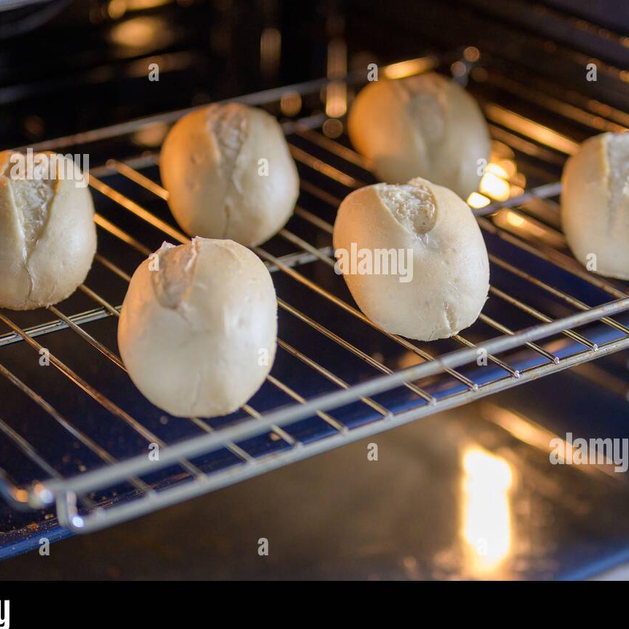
Point (343, 312) and the scored bread roll @ (198, 326): which one is nearer to the camera? Answer: the scored bread roll @ (198, 326)
Point (205, 322) and point (182, 536): which one is nearer to the camera? Answer: point (205, 322)
How far is point (182, 536) from the scored bread roll @ (198, 326), in mm? Roughly is fine. Answer: approx. 260 mm
Work out how far point (257, 75) is from the camera's viewpoint. Use mm. Roughly is fine. Answer: approx. 1188 mm
I'd like to know the distance between point (343, 312) and point (205, 322). Use mm. Roughly is fine. Answer: approx. 185 mm
